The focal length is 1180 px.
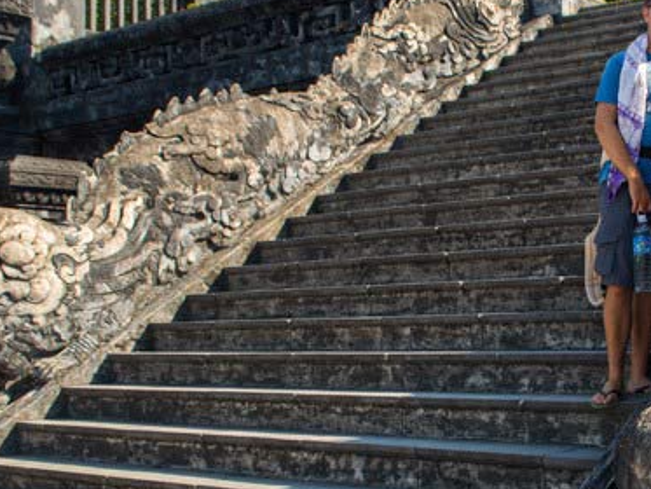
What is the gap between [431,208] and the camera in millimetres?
7507

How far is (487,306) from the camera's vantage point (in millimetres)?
6150

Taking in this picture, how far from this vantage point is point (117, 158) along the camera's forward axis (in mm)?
7653

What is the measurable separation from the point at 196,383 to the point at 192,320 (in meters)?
0.85

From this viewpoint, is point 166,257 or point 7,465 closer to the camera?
point 7,465

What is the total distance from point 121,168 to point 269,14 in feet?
15.1

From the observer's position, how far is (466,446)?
482cm

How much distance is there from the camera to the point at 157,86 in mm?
12604

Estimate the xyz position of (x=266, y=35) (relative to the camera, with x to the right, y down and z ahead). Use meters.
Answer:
(-0.57, -2.05, 11.81)

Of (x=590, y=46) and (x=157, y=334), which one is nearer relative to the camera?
(x=157, y=334)

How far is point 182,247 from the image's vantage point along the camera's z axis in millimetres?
7752

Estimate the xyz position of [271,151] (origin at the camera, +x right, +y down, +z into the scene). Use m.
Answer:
(-0.37, -0.65, 8.39)

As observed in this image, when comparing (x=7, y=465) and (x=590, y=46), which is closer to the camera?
(x=7, y=465)

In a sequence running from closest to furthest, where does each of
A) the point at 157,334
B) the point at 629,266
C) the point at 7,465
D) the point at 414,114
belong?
the point at 629,266, the point at 7,465, the point at 157,334, the point at 414,114

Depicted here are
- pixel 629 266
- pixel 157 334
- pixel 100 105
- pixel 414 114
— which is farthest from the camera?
pixel 100 105

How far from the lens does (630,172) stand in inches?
179

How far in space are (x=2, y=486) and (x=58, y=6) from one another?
9119 mm

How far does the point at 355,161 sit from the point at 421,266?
2149 millimetres

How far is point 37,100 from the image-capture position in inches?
539

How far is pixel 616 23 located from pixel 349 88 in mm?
2505

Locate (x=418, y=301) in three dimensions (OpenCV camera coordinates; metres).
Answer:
(0.51, 0.31, 6.48)

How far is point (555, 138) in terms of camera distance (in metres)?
7.93

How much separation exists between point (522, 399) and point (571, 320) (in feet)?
2.33
